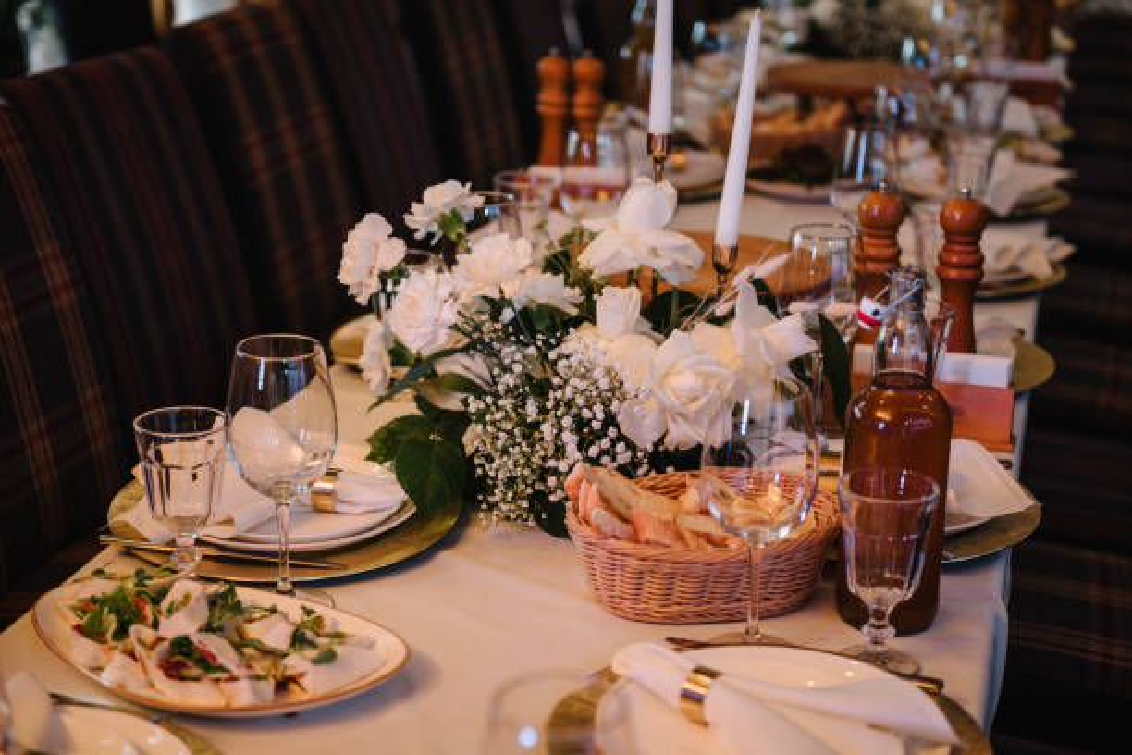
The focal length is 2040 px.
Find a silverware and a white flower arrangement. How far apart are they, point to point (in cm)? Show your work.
Silverware: at (912, 678), depth ≈ 154.2 cm
White flower arrangement: at (563, 358), depth ≈ 177.0 cm
Offset across the image ≈ 36.1 cm
Depth offset = 177.0 − 154.2 = 22.8 cm
Total distance = √(offset across the image² + depth offset²) = √(36.1² + 22.8²) = 42.7 cm
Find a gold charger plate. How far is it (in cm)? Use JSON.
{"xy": [352, 557], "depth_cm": 173.1}
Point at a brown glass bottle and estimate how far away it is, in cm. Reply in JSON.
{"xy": [901, 439], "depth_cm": 160.4}
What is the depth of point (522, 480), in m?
1.769
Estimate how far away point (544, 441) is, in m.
1.749
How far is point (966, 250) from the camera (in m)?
2.111
